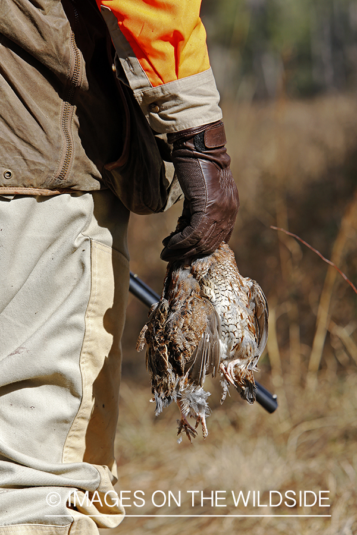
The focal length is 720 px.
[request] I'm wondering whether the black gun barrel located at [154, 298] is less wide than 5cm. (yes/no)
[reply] Yes
